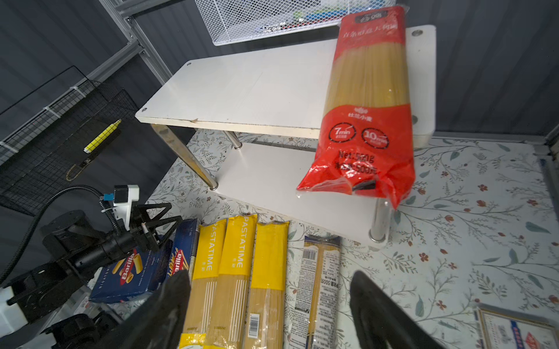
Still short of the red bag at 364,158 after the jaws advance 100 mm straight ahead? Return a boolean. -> false
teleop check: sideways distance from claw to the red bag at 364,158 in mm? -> right 70 mm
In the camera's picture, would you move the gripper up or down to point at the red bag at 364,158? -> up
